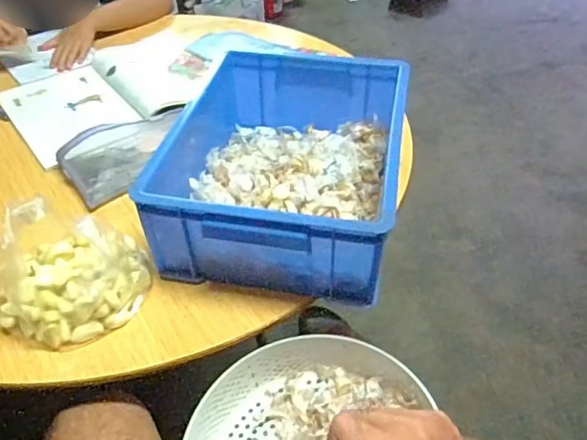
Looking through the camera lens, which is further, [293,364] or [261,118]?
[261,118]

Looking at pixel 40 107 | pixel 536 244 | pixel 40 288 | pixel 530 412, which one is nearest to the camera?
pixel 40 288

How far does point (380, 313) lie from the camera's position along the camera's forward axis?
1.236 m

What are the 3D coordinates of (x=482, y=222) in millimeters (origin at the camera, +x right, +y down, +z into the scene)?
(530, 7, 1506)

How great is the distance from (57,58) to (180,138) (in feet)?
1.824

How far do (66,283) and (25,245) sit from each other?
144 millimetres

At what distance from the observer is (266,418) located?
55.7 cm

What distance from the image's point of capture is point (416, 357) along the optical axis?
1.154 m

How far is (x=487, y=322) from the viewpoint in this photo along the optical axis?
1227 millimetres

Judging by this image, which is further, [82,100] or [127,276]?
[82,100]

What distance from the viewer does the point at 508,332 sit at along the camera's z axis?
3.979 feet

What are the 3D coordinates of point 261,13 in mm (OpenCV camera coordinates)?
(-152, -986, 2564)

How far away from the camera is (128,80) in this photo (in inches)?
37.07

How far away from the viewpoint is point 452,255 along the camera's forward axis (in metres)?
1.383

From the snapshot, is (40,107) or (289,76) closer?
(289,76)

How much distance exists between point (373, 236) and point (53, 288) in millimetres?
339

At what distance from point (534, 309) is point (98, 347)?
1.049 metres

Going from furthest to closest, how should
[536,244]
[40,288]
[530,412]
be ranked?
[536,244] > [530,412] > [40,288]

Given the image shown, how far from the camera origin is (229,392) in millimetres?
549

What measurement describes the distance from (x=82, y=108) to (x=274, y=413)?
62.1 cm

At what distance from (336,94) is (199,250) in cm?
34.3

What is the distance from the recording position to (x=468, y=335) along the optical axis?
1.194 metres

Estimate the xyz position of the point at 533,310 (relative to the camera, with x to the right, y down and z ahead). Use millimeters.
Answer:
(564, 214, 1263)
